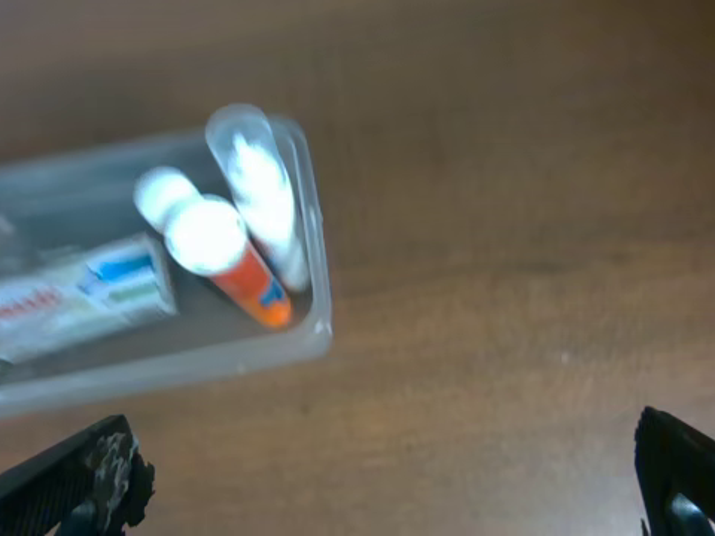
point 693,419 z-depth (cm) = 30.5
point 70,85 z-depth (cm) = 43.7
point 523,106 z-depth (cm) = 39.0
point 401,67 z-depth (cm) = 41.2
point 37,352 z-depth (cm) = 35.4
point 593,463 z-depth (cm) = 30.1
